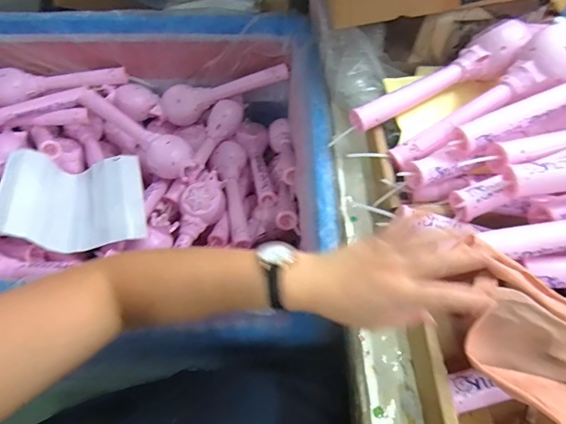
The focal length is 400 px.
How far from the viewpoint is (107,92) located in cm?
86.6

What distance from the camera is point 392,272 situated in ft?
1.08

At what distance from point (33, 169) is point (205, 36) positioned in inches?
16.46

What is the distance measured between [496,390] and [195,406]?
1.092ft

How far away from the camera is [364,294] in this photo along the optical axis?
332 millimetres

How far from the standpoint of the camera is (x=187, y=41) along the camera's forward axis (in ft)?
2.68

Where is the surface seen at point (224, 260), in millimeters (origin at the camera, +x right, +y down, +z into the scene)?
(-52, 43, 349)

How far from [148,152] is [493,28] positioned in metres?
0.62

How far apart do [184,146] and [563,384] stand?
0.67 metres

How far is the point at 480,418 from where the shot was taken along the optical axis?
40.2 cm

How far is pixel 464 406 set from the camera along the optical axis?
379mm

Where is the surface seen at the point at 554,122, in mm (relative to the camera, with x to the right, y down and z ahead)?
(350, -115, 512)

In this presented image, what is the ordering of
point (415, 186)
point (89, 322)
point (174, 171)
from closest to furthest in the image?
point (89, 322) → point (415, 186) → point (174, 171)

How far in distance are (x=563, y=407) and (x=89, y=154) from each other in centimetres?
91.7

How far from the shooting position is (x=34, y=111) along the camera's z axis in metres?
0.81

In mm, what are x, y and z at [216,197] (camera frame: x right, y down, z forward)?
(-132, -28, 776)

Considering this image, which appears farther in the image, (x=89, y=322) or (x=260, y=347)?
(x=260, y=347)

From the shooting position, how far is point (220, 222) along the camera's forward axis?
2.630 ft

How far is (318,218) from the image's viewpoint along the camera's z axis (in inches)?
20.17

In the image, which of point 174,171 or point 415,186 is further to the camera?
point 174,171

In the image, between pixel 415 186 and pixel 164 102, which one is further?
pixel 164 102

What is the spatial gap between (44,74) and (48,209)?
358 millimetres

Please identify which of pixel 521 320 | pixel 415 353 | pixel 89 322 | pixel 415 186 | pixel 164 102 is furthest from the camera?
pixel 164 102
